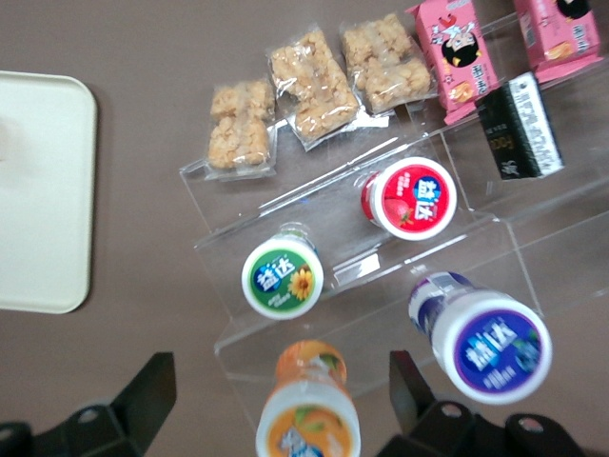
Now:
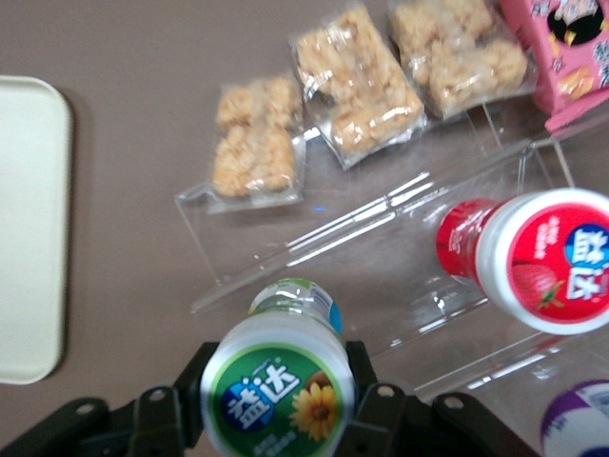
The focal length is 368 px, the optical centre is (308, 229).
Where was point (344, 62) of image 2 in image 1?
[305, 71]
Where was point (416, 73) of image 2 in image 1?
[356, 81]
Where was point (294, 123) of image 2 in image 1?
[268, 115]
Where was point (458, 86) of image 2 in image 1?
[383, 91]
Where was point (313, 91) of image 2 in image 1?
[282, 92]
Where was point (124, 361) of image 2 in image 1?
[137, 297]
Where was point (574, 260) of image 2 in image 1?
[418, 197]
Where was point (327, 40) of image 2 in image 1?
[293, 54]
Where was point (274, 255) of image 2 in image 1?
[253, 211]
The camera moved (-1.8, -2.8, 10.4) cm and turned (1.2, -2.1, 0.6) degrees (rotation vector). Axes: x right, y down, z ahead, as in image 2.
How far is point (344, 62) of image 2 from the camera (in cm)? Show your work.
Match in image 1: (305, 71)
Lens distortion: small
With the camera's turn undone = (305, 71) rotated by (-1.2, 2.1, -0.6) degrees = (317, 80)
Disparity in x = 317 - 344 = -27 px
Pixels from centre = 317 - 308 = 9 px
Depth = (focal length * move right - pixels from centre * move ahead) / disparity = (368 * (-1.8) - 9 * 10.4) / (-27) = (-662.4 - 93.6) / (-27) = -756 / (-27) = 28.0 cm
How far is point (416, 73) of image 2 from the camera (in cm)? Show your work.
Match in image 1: (356, 81)
Lens distortion: small
With the camera's turn undone = (356, 81) rotated by (-1.2, 2.1, -0.6) degrees = (368, 89)
Disparity in x = 368 - 416 = -48 px
Pixels from centre = 368 - 308 = 60 px
Depth = (focal length * move right - pixels from centre * move ahead) / disparity = (368 * (-1.8) - 60 * 10.4) / (-48) = (-662.4 - 624) / (-48) = -1286.4 / (-48) = 26.8 cm
